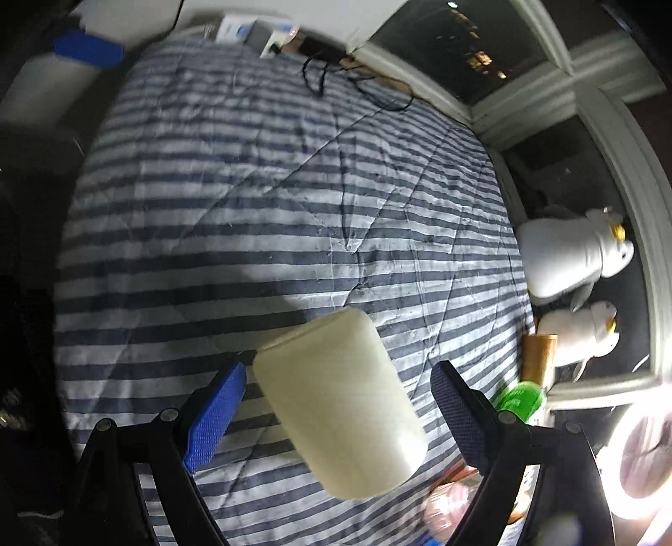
Depth to the spot at pixel [398, 508], please.

18.4cm

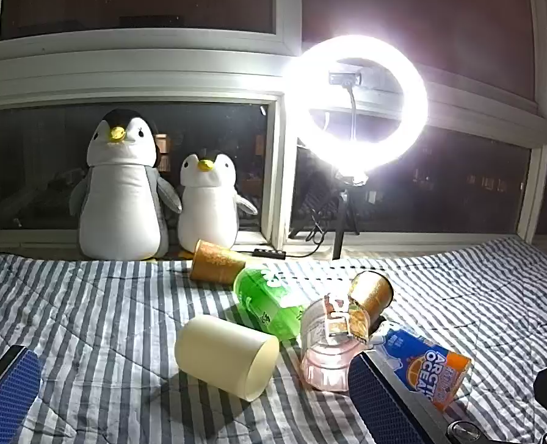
Depth to the spot at pixel [279, 245], please.

86.1cm

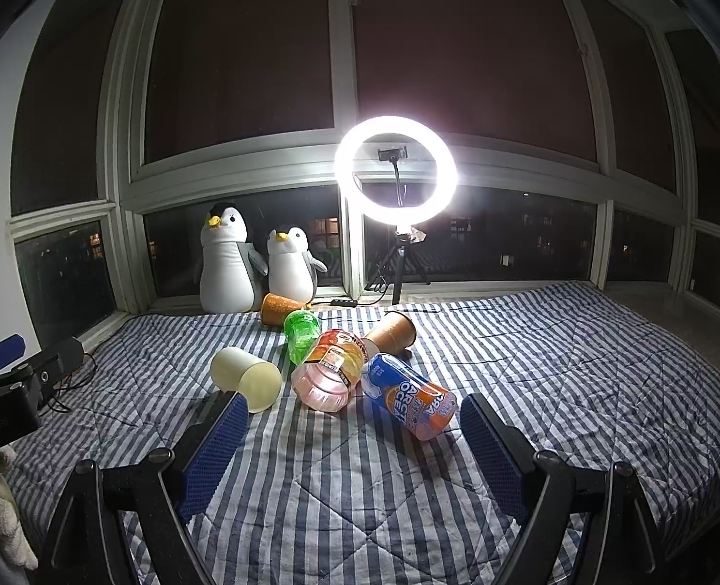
Depth to the spot at pixel [97, 302], please.

67.4cm

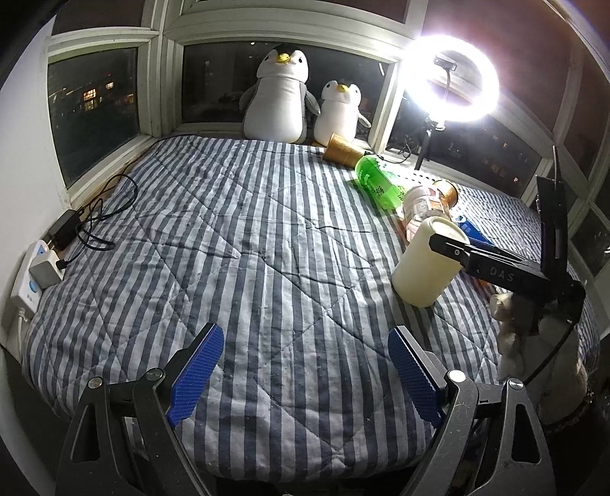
Depth to the spot at pixel [252, 220], please.

33.7cm

